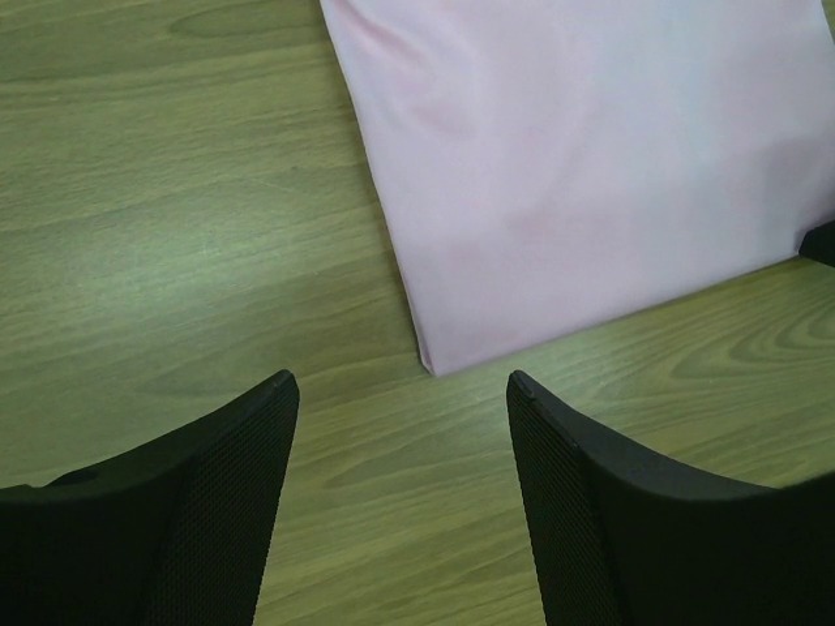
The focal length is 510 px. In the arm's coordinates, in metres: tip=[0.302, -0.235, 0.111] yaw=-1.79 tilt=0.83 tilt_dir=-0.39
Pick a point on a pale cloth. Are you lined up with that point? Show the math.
Pale cloth: pixel (587, 162)
Going straight down, the gripper lands at: (371, 346)
Offset right in the picture ≈ 0.098 m
Offset up in the picture ≈ 0.084 m
Picture right, in the arm's axes = (cos(yaw), sin(yaw)) = (cos(-1.79), sin(-1.79)) = (-0.217, -0.976)
Picture up, in the arm's axes = (-sin(yaw), cos(yaw)) = (0.976, -0.217)
Move = offset right * picture right + offset up * picture up = 0.098 * (-0.217, -0.976) + 0.084 * (0.976, -0.217) = (0.061, -0.114) m
Target = tip + move = (0.302, -0.235) + (0.061, -0.114) = (0.363, -0.349) m
Length of the move = sqrt(0.061^2 + (-0.114)^2) = 0.129 m
Lined up (within 0.02 m)? 0.129 >= 0.02, so no
